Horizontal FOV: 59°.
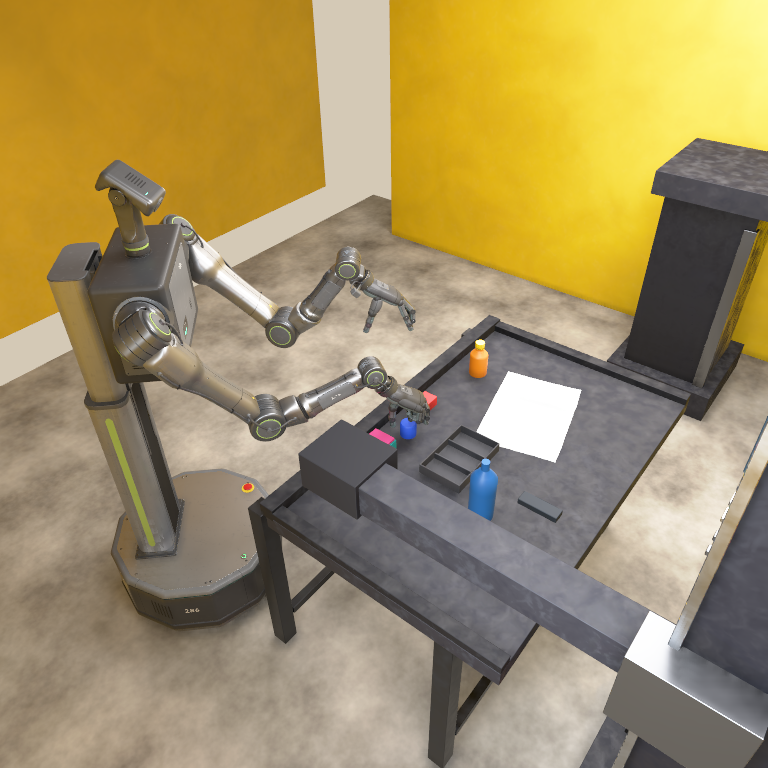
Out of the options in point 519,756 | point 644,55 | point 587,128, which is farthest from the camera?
point 587,128

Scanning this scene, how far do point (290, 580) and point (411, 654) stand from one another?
54.0 centimetres

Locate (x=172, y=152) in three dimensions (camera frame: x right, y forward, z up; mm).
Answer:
(-1337, 4276, 1464)

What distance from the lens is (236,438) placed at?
317.4cm

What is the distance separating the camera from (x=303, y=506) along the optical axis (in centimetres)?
189.4

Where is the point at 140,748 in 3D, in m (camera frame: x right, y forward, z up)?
(-0.750, 2.084, -1.123)

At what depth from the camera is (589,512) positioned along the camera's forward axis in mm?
1860

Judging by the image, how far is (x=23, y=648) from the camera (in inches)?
92.63

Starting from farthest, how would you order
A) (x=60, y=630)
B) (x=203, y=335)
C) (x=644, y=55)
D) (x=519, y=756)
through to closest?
1. (x=203, y=335)
2. (x=644, y=55)
3. (x=60, y=630)
4. (x=519, y=756)

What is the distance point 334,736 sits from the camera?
6.898ft

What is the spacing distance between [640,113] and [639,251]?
724mm

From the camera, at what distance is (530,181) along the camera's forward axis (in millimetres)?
3916

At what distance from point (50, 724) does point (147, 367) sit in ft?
4.38

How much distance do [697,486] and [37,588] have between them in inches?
105.78

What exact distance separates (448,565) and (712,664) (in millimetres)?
472

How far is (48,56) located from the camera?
3.49m

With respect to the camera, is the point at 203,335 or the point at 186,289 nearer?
the point at 186,289

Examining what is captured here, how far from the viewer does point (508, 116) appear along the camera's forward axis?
12.464ft

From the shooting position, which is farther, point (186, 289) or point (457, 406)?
point (457, 406)

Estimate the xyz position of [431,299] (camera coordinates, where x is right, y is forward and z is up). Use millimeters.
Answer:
(289, 4118, 515)

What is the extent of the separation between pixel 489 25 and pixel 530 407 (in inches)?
95.72

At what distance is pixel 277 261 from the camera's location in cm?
453.0
